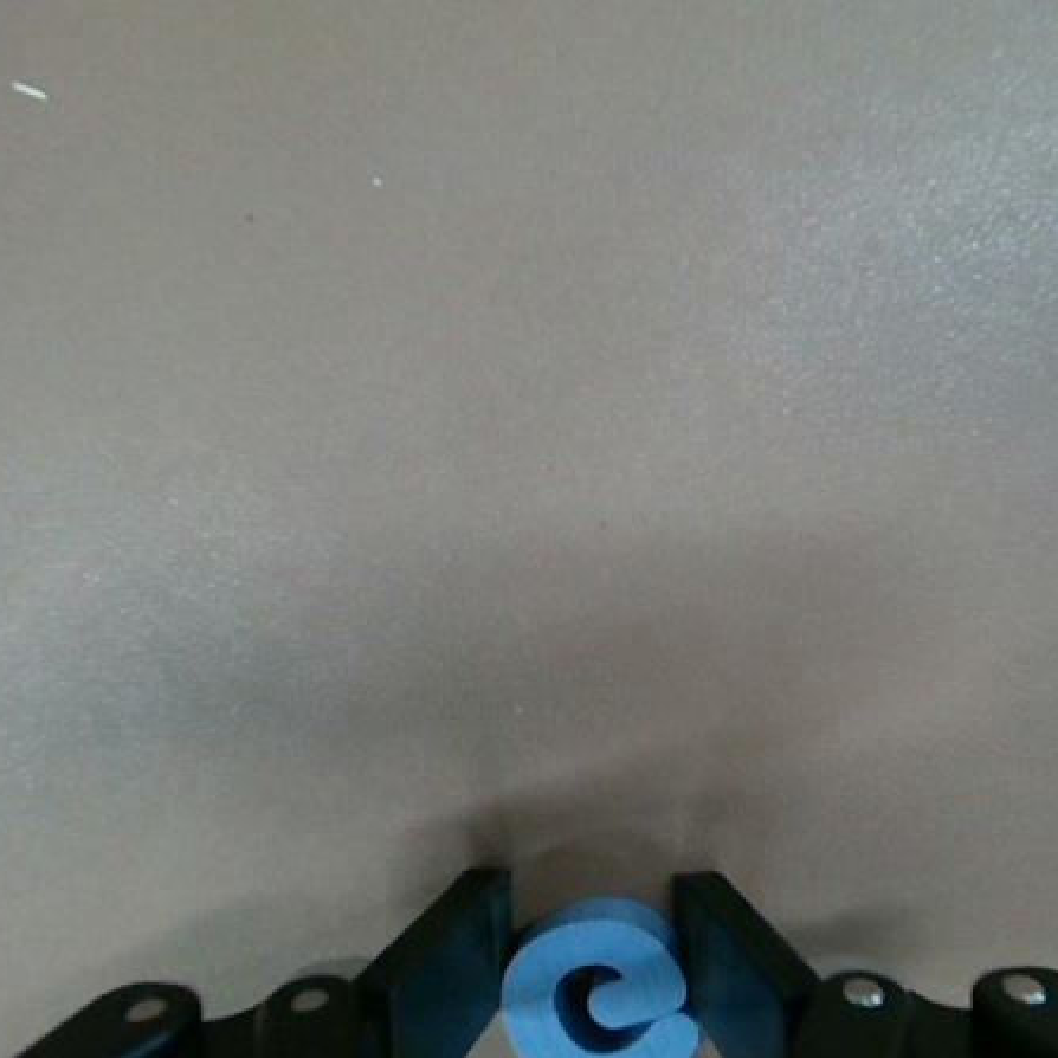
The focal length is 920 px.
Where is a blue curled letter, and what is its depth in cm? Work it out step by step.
Pixel: (595, 988)
Opposite edges: (504, 1022), (684, 980)
Size in the image = √((684 - 504)² + (1022 - 980)²) = 185 px
Physical size ≈ 2.9 cm
Distance = focal length · physical size / size in the image = 920 · 2.9 / 185 = 14.4 cm
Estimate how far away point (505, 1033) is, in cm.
15.6
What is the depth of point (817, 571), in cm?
14.5
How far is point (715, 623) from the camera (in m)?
0.146
